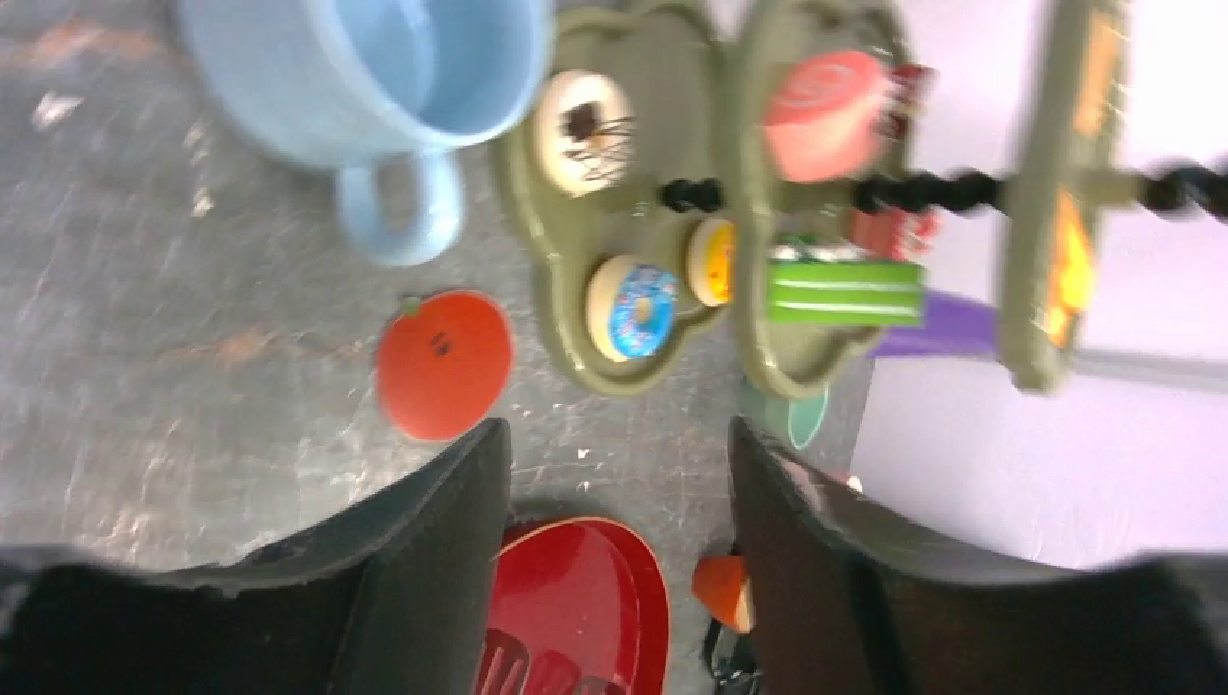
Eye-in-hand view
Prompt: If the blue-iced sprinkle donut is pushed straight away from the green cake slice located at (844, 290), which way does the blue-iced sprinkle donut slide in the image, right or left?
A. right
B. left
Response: B

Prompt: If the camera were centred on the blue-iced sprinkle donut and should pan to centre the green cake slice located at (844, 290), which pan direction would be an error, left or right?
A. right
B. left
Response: B

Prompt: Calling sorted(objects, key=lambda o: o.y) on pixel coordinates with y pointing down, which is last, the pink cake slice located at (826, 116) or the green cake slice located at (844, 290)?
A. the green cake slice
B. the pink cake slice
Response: A

